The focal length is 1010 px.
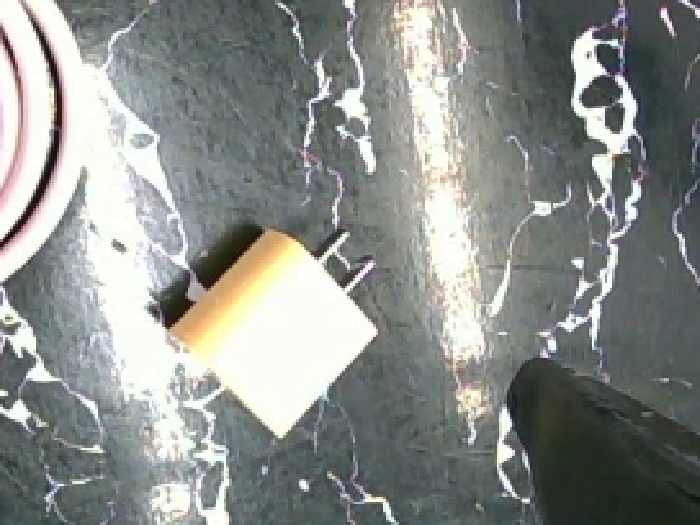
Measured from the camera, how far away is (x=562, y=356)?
1.173ft

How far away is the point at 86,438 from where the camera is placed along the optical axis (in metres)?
0.284

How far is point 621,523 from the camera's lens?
11.8cm

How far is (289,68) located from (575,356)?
0.484 ft

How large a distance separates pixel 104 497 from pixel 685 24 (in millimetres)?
249

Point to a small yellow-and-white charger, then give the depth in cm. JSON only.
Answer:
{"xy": [274, 328], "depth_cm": 27.5}

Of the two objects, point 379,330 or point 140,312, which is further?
point 379,330

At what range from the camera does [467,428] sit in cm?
34.5

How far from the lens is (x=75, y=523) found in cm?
28.7

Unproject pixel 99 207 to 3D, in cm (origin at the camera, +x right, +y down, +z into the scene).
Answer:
(-7.0, -1.5, 27.4)

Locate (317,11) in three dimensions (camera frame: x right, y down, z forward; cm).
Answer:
(-1.0, -7.3, 29.3)

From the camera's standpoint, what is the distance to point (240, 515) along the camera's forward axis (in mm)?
312

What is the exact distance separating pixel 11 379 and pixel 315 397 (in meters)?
0.095

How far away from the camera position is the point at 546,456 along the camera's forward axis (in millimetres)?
144

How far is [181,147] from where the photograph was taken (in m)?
0.282

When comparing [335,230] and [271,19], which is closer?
[271,19]

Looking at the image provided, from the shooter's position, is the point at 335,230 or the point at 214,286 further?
the point at 335,230

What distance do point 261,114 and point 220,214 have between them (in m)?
0.032
